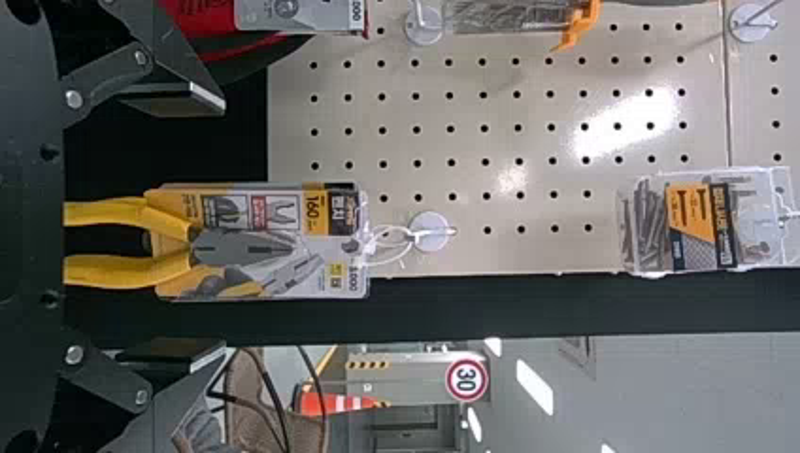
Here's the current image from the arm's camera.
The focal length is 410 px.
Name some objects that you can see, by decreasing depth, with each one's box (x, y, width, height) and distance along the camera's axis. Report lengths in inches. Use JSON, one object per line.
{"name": "round speed limit sign", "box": [445, 359, 44, 43], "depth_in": 168.3}
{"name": "metal pegboard hook", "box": [404, 0, 39, 45], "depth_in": 13.2}
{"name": "clear plastic package", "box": [617, 166, 183, 111], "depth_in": 10.0}
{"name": "yellow pliers", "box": [64, 198, 230, 91], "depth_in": 9.8}

